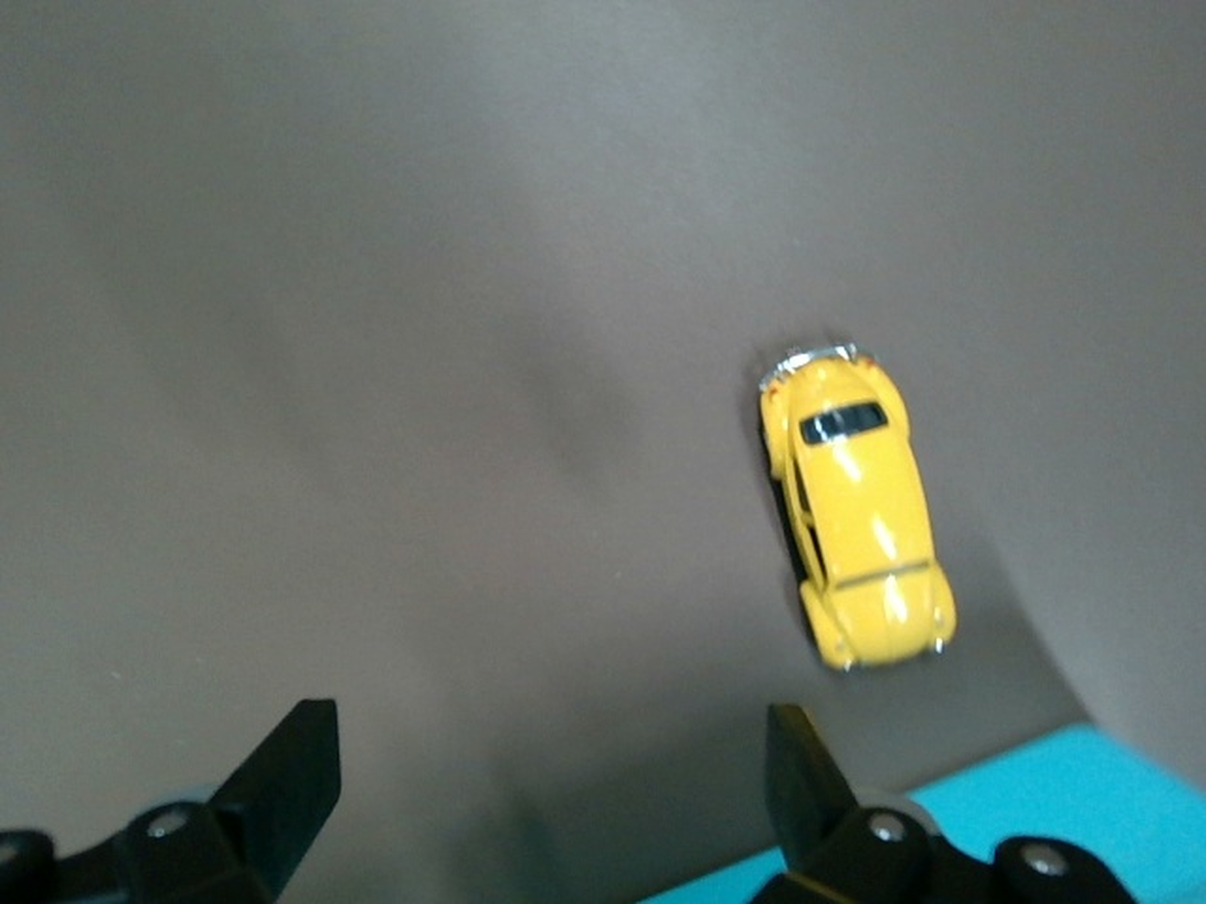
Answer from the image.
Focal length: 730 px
I'm about to grab the yellow beetle car. How wide is it?
1. 61 millimeters 2. 30 millimeters 3. 43 millimeters
3.
